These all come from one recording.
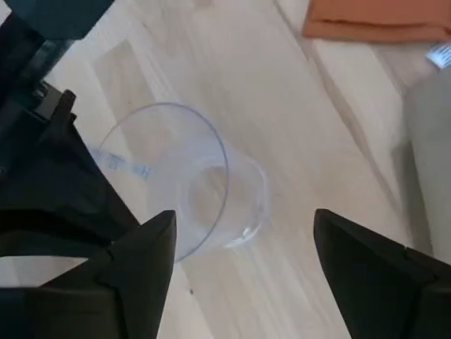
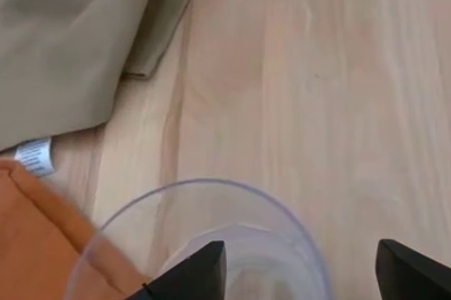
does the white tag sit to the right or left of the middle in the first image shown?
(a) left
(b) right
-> (b)
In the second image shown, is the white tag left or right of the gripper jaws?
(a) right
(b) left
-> (b)
